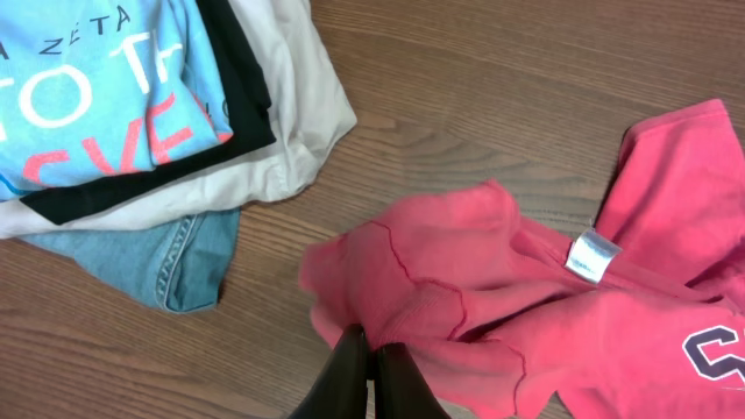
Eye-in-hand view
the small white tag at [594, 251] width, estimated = 0.031 metres
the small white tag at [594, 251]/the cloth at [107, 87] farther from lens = the small white tag
